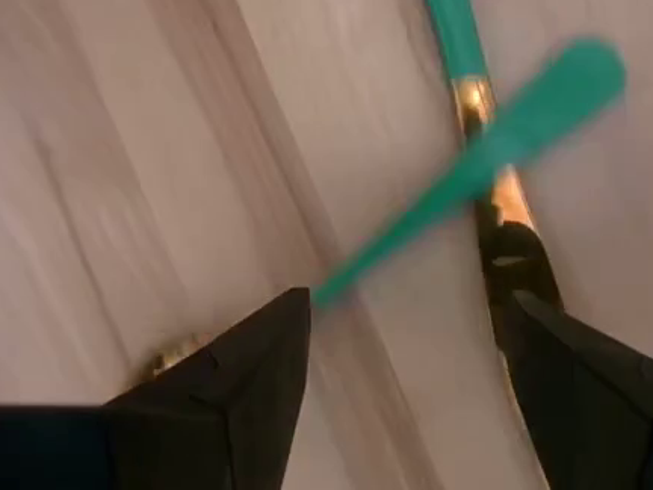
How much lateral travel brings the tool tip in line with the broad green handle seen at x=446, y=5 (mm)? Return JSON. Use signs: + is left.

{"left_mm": -11}

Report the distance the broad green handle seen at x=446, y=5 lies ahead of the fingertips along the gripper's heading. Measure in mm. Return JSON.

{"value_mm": 40}

